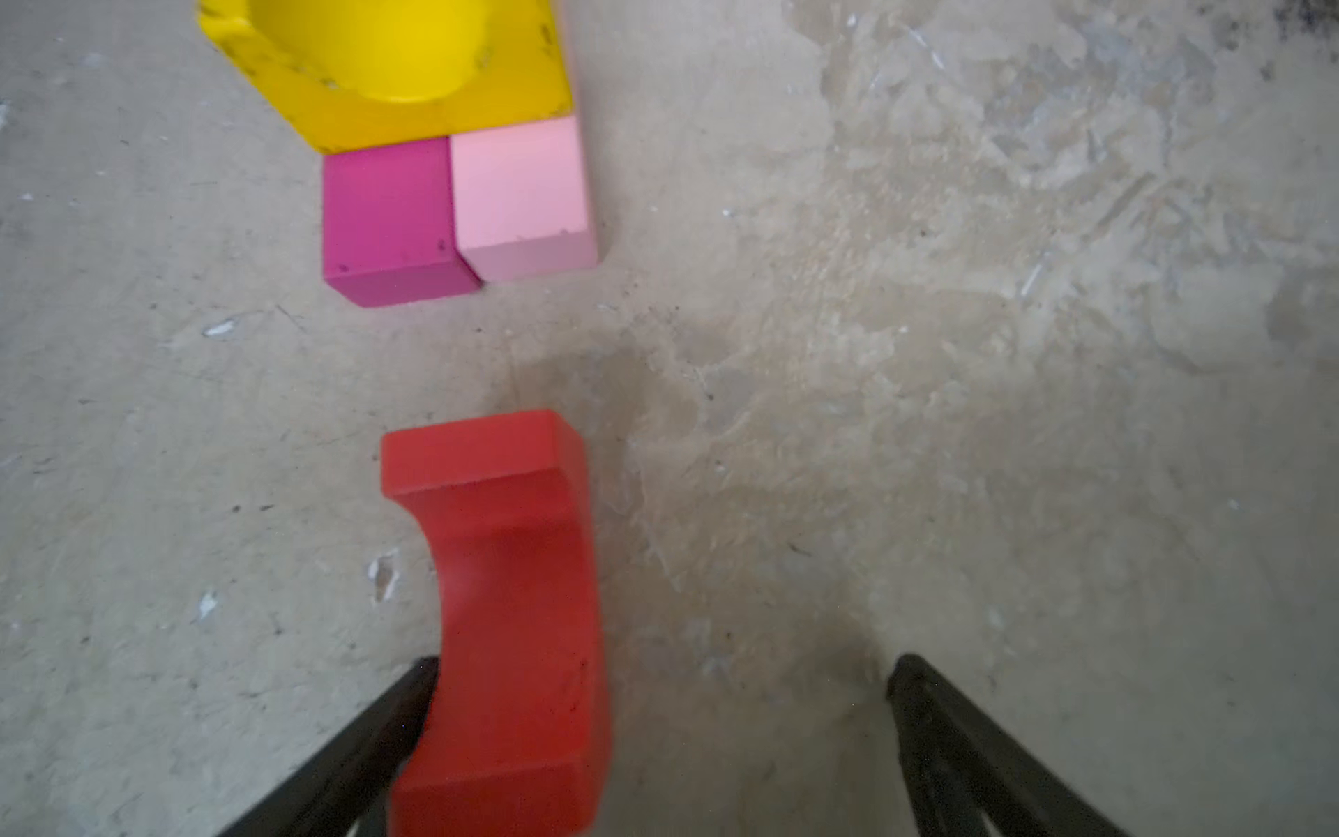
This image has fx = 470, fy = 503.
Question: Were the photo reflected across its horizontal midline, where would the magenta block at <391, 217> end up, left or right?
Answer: Left

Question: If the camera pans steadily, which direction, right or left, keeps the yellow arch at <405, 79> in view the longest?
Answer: Left

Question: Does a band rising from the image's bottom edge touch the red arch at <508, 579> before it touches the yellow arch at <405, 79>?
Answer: Yes

